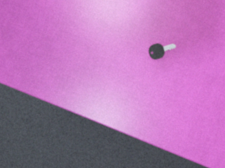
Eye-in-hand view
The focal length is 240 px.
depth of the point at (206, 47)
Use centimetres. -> 38.1 cm.
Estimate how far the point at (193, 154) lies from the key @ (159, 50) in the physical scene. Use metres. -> 0.185 m.
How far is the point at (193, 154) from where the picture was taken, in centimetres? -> 39.6 cm.
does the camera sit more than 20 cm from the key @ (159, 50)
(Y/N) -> Y.
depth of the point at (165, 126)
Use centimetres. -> 39.5 cm.
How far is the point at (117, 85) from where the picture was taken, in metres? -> 0.394 m.
